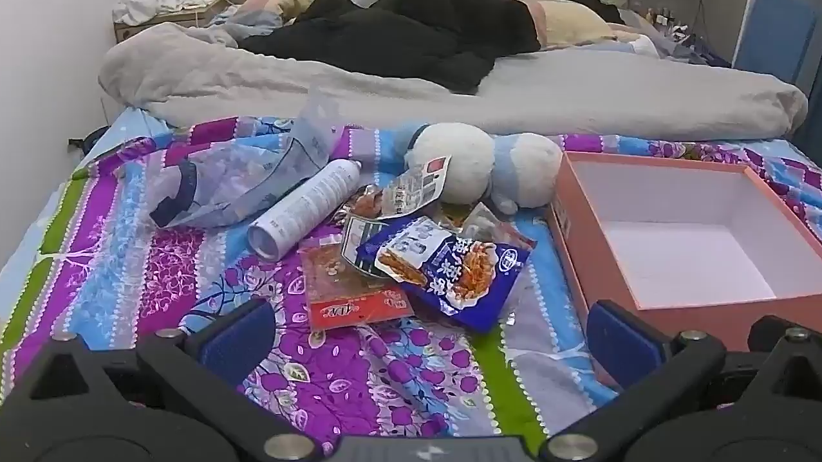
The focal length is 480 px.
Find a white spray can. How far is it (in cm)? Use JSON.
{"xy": [308, 206], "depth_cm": 63.0}
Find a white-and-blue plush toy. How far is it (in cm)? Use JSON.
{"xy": [478, 168], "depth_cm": 68.3}
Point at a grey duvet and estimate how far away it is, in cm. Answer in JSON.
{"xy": [433, 89], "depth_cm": 94.3}
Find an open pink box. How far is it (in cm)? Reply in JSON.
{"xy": [683, 231], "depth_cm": 70.3}
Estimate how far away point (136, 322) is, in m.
0.463
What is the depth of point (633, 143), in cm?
84.2
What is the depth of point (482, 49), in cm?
110.5
